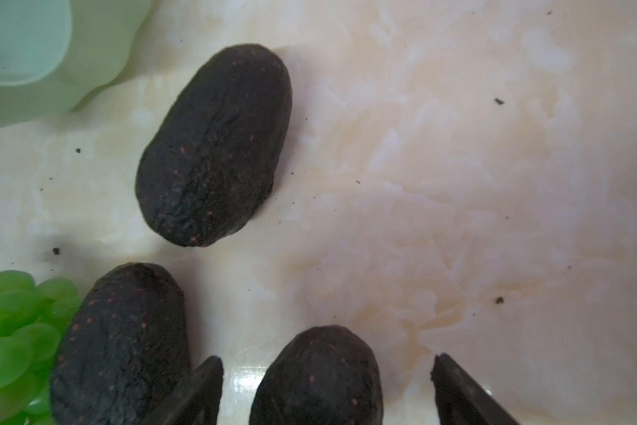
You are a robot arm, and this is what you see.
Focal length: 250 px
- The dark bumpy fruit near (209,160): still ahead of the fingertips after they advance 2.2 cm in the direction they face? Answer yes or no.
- Yes
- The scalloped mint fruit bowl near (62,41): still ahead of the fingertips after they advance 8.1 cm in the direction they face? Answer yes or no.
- No
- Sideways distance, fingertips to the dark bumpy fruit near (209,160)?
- Left 4.4 cm
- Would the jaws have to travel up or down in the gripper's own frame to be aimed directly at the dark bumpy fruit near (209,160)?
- Up
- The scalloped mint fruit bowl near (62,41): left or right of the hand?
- Left
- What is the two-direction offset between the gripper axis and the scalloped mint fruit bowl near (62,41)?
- Left 10.2 cm, then up 10.3 cm
